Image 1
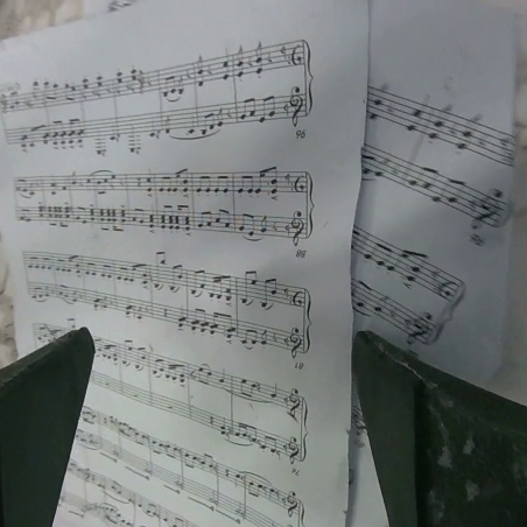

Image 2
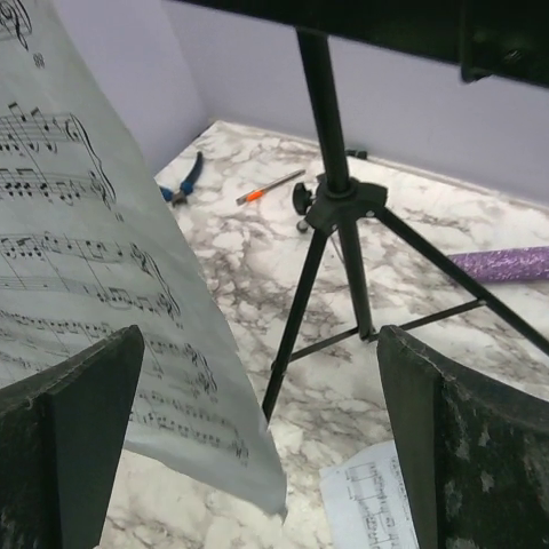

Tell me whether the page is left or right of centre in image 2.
left
